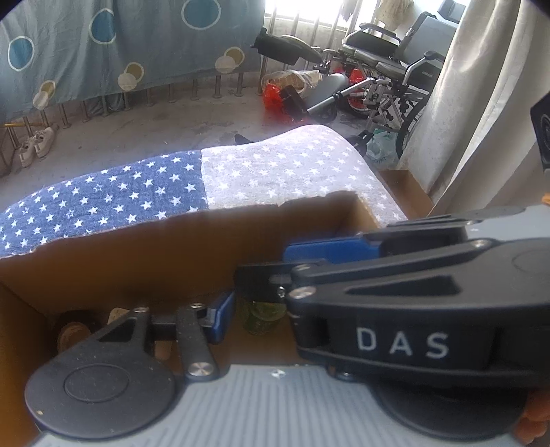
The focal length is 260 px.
What distance separates the spot at (388, 102) from the camera in centimetres? Roughly is fine. Spell it out.
Answer:
one hundred one centimetres
Can the camera see the box floor right now? Yes or no?
Answer:
yes
Compare the depth of the spot at (123, 63) and the spot at (195, 99); which is closer to the camera?
Answer:
the spot at (123, 63)
Compute the norm of the vector from the spot at (189, 266) to the wheelchair at (389, 75). In centimetres, please. Roughly is fine. Spell it out.
Answer:
one hundred eighteen centimetres
